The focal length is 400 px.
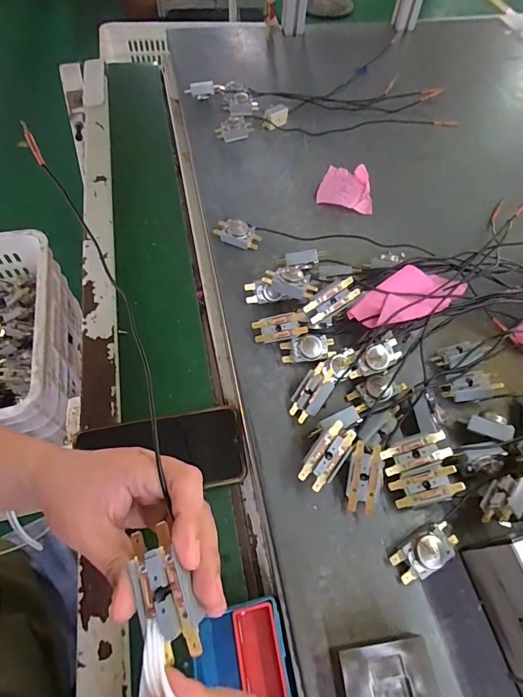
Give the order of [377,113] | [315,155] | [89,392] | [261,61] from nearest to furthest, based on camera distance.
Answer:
1. [89,392]
2. [315,155]
3. [377,113]
4. [261,61]

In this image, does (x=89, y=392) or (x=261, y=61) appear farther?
(x=261, y=61)

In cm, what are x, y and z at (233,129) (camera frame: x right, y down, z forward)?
(-4.4, -34.0, 59.7)

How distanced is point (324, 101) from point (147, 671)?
773 mm

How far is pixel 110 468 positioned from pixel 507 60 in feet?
3.61

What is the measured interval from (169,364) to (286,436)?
163 mm

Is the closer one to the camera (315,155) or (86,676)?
(86,676)

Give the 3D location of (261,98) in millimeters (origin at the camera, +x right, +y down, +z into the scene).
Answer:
(-1, -423, 646)

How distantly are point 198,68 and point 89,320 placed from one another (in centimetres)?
84.7

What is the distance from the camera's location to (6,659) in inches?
13.93

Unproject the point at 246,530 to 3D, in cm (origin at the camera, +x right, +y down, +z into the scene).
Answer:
(-1.4, 16.7, 38.9)

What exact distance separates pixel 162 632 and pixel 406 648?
0.661 ft

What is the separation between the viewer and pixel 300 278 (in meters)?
0.43

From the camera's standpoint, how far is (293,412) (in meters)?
0.41

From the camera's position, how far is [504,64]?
0.82 meters

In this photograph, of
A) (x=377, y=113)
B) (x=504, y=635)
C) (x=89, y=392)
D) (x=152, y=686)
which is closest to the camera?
(x=152, y=686)

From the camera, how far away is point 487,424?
1.289 ft

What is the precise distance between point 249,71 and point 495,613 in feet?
3.32

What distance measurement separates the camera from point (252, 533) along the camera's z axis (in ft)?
1.27

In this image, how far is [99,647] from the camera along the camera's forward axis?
344 mm

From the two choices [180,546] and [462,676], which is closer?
[180,546]

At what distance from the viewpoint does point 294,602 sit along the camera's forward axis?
34.1cm

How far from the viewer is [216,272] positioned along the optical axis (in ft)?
1.66
